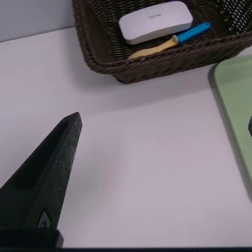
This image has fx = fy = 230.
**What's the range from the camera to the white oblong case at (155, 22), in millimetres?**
Approximately 406 millimetres.

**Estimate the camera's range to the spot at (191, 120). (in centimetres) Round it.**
It's 37 centimetres away.

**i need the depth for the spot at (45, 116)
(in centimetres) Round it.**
About 42 centimetres.

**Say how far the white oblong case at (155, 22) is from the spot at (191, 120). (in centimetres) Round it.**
Around 19 centimetres, point to point.

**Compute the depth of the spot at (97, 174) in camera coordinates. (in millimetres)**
It's 366 millimetres away.

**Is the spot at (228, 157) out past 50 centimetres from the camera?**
no

